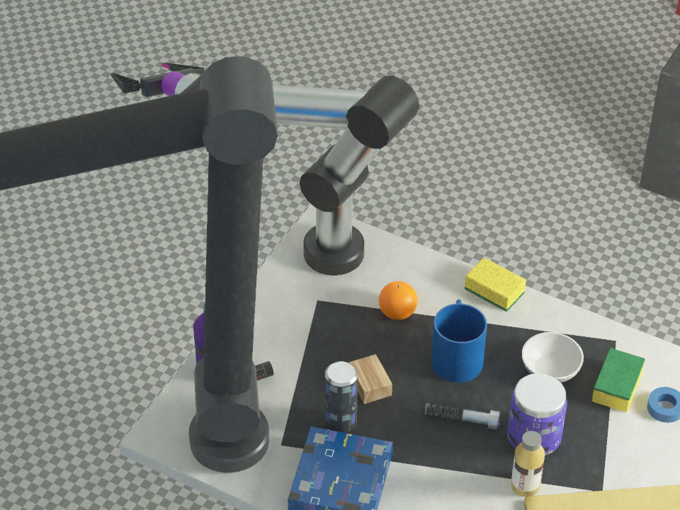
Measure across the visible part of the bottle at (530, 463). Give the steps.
Real span ≈ 4.7 cm
Edges: (513, 461), (543, 466)
Span in pixels = sqrt((543 - 513)^2 + (466 - 461)^2) = 30 px
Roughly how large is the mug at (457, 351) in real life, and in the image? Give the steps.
Real span ≈ 13.3 cm
Edges: (454, 382), (462, 304)
Span in pixels = sqrt((462 - 454)^2 + (382 - 304)^2) = 78 px
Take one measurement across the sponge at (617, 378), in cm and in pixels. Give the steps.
Real span ≈ 6.5 cm
Edges: (600, 372), (636, 386)
Span in pixels = sqrt((636 - 600)^2 + (386 - 372)^2) = 39 px
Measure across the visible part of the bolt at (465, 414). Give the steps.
Real span ≈ 12.2 cm
Edges: (426, 408), (498, 420)
Span in pixels = sqrt((498 - 426)^2 + (420 - 408)^2) = 73 px
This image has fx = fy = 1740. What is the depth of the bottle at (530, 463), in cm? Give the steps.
Distance from the camera = focal length * real span / span in pixels = 1740 * 4.7 / 30 = 272.6 cm
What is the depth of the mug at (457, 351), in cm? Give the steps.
Distance from the camera = focal length * real span / span in pixels = 1740 * 13.3 / 78 = 296.7 cm
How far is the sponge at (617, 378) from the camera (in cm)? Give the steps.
Distance from the camera = focal length * real span / span in pixels = 1740 * 6.5 / 39 = 290.0 cm
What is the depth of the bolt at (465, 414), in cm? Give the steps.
Distance from the camera = focal length * real span / span in pixels = 1740 * 12.2 / 73 = 290.8 cm
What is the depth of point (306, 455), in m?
2.817
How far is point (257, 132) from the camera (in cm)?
231.1
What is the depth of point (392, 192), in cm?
419.0
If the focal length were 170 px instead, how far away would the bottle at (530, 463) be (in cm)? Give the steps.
Distance from the camera = focal length * real span / span in pixels = 170 * 4.7 / 30 = 26.6 cm
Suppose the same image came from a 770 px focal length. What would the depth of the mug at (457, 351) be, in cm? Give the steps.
Distance from the camera = focal length * real span / span in pixels = 770 * 13.3 / 78 = 131.3 cm
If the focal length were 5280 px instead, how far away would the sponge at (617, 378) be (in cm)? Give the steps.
Distance from the camera = focal length * real span / span in pixels = 5280 * 6.5 / 39 = 880.0 cm
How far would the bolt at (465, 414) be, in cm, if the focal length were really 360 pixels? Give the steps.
Distance from the camera = focal length * real span / span in pixels = 360 * 12.2 / 73 = 60.2 cm
